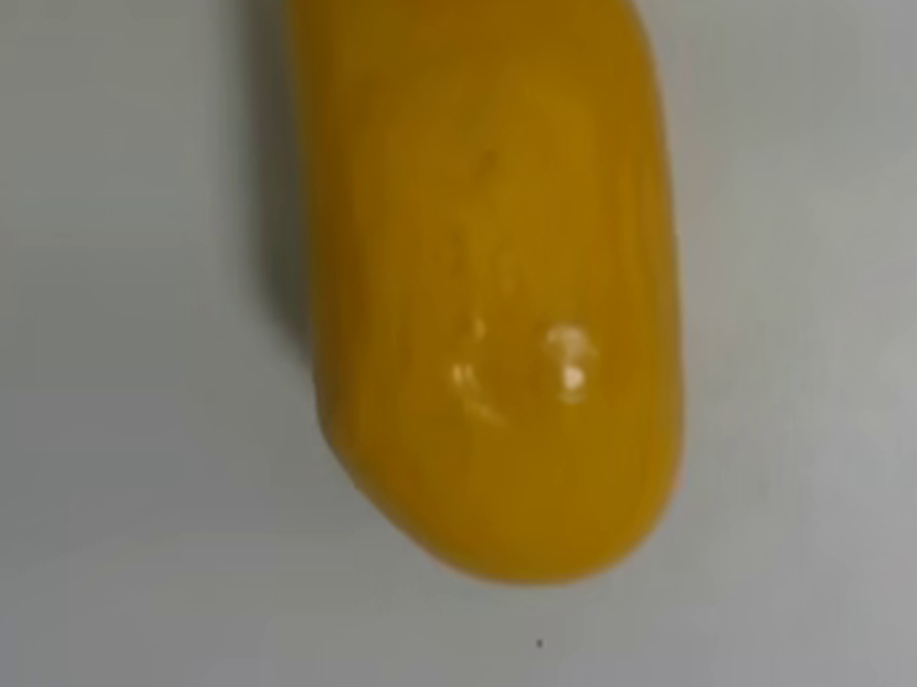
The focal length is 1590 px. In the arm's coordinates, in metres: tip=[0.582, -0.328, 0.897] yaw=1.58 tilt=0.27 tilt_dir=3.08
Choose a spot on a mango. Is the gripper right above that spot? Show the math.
Mango: at (498, 334)
Going straight down, the gripper lands at: (530, 230)
Offset right in the picture ≈ -0.005 m
Offset up in the picture ≈ -0.015 m
Picture right, in the arm's axes = (cos(yaw), sin(yaw)) = (cos(1.58), sin(1.58)) = (-0.009, 1.000)
Picture up, in the arm's axes = (-sin(yaw), cos(yaw)) = (-1.000, -0.009)
Move = offset right × picture right + offset up × picture up = -0.005 × (-0.009, 1.000) + (-0.015) × (-1.000, -0.009) = (0.015, -0.005) m
Target = tip + move = (0.582, -0.328) + (0.015, -0.005) = (0.597, -0.333) m
Length of the move = √(0.015² + (-0.005)²) = 0.016 m
Lined up (within 0.02 m)? 0.016 < 0.02, so yes
